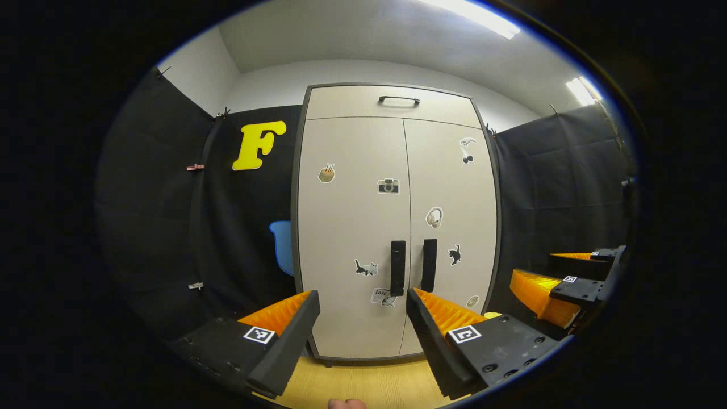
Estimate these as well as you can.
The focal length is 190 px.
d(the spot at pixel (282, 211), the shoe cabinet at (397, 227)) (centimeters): 60.5
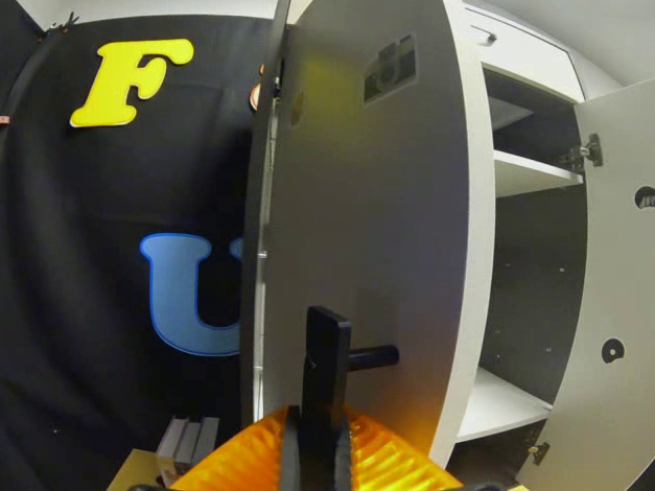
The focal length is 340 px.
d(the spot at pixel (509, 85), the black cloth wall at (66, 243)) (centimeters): 92.5
